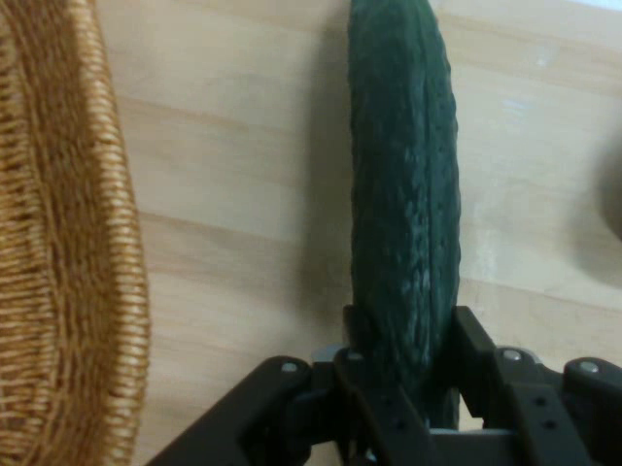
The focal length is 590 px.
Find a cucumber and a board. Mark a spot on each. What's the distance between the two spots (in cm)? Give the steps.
Cucumber: pixel (403, 193), depth ≈ 16.3 cm
Board: pixel (234, 193), depth ≈ 24.1 cm
Difference in the image plane ≈ 5.7 cm
Depth difference = 24.1 − 16.3 = 7.8 cm
Total distance = √(difference in the image plane² + depth difference²) = √(5.7² + 7.8²) = 9.7 cm
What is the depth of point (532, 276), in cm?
24.3
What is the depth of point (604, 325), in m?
0.24
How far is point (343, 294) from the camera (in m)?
0.24
